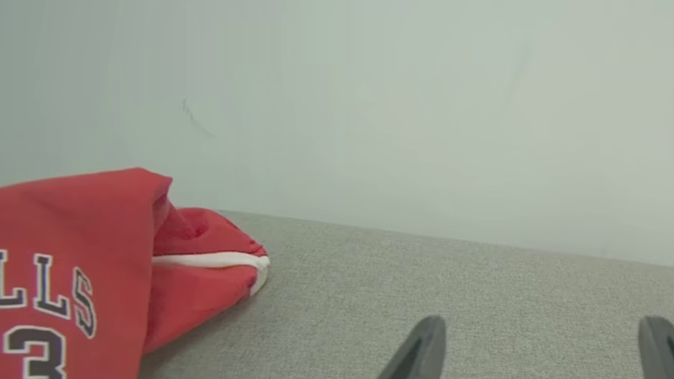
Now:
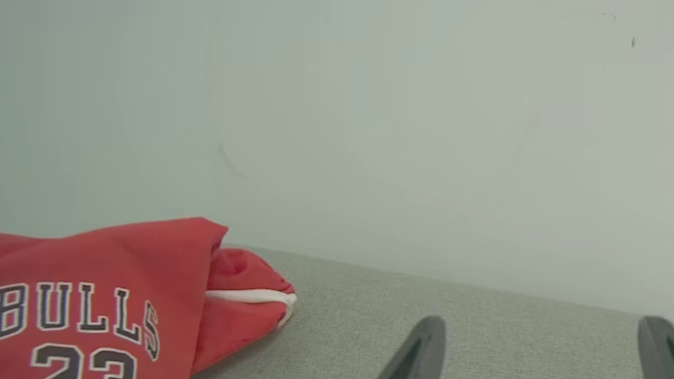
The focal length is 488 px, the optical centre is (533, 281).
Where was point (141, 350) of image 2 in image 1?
[71, 326]
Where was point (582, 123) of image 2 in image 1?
[580, 55]
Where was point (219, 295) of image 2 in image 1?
[176, 261]
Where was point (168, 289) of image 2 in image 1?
[105, 254]
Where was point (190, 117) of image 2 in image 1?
[147, 72]
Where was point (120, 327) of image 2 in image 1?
[42, 300]
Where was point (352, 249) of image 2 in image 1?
[338, 210]
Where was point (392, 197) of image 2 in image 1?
[376, 151]
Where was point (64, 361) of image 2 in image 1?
out of view
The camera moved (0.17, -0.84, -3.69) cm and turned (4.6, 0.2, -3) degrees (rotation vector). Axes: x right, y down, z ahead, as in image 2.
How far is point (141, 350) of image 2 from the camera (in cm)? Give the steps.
Same point in image 1: (71, 326)
Lens distortion: too large to triangulate
Depth by eye ≈ 19.6 cm
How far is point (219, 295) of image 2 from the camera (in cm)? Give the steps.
Same point in image 1: (176, 261)
Lens distortion: small
With the camera's turn undone = (176, 261) rotated by (-4.6, -0.2, 3) degrees = (174, 281)
Shift in x = 174 - 219 = -45 px
Pixels from centre = 174 - 533 = -359 px
Depth = (focal length · move right - pixels from centre · move ahead) / shift = (488 · 0.17 - (-359) · (-3.69)) / (-45) = (82.96 - 1324.71) / (-45) = -1241.75 / (-45) = 27.6 cm
